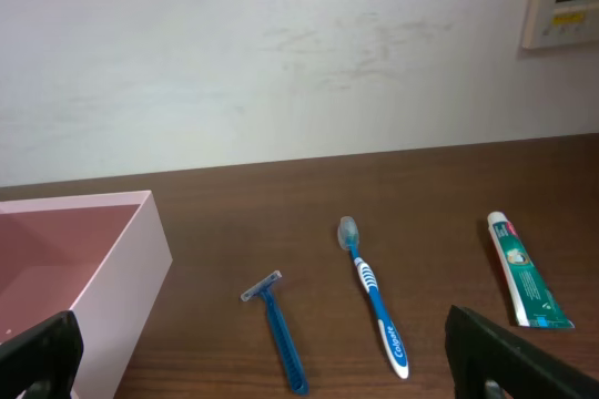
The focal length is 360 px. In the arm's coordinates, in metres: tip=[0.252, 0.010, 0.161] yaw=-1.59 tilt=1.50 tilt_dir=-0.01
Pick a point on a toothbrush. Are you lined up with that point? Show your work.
Toothbrush: pixel (348, 236)
Spot straight below the gripper: below the picture
Offset right in the picture ~ 0.082 m
Offset up in the picture ~ 0.253 m
Picture right, in the arm's axes = (cos(yaw), sin(yaw)) = (cos(-1.59), sin(-1.59)) = (-0.019, -1.000)
Picture up, in the arm's axes = (-sin(yaw), cos(yaw)) = (1.000, -0.019)
Move = offset right * picture right + offset up * picture up = 0.082 * (-0.019, -1.000) + 0.253 * (1.000, -0.019) = (0.251, -0.087) m
New position = tip + move = (0.252, 0.010) + (0.251, -0.087) = (0.503, -0.077) m
Length of the move = sqrt(0.251**2 + (-0.087)**2) = 0.266 m
Lined up (within 0.02 m)? 0.266 >= 0.02, so no
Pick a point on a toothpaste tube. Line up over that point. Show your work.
Toothpaste tube: pixel (538, 311)
Spot straight below the gripper: below the picture
Offset right in the picture ~ 0.201 m
Offset up in the picture ~ 0.135 m
Picture right, in the arm's axes = (cos(yaw), sin(yaw)) = (cos(-1.59), sin(-1.59)) = (-0.019, -1.000)
Picture up, in the arm's axes = (-sin(yaw), cos(yaw)) = (1.000, -0.019)
Move = offset right * picture right + offset up * picture up = 0.201 * (-0.019, -1.000) + 0.135 * (1.000, -0.019) = (0.131, -0.204) m
New position = tip + move = (0.252, 0.010) + (0.131, -0.204) = (0.383, -0.194) m
Length of the move = sqrt(0.131**2 + (-0.204)**2) = 0.242 m
Lined up to begin with (within 0.02 m)? 0.242 >= 0.02, so no
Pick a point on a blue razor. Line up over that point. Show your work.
Blue razor: pixel (260, 289)
Spot straight below the gripper: below the picture
Offset right in the picture ~ -0.015 m
Offset up in the picture ~ 0.196 m
Picture right, in the arm's axes = (cos(yaw), sin(yaw)) = (cos(-1.59), sin(-1.59)) = (-0.019, -1.000)
Picture up, in the arm's axes = (-sin(yaw), cos(yaw)) = (1.000, -0.019)
Move = offset right * picture right + offset up * picture up = -0.015 * (-0.019, -1.000) + 0.196 * (1.000, -0.019) = (0.196, 0.011) m
New position = tip + move = (0.252, 0.010) + (0.196, 0.011) = (0.448, 0.021) m
Length of the move = sqrt(0.196**2 + 0.011**2) = 0.196 m
Lined up to begin with (within 0.02 m)? 0.196 >= 0.02, so no
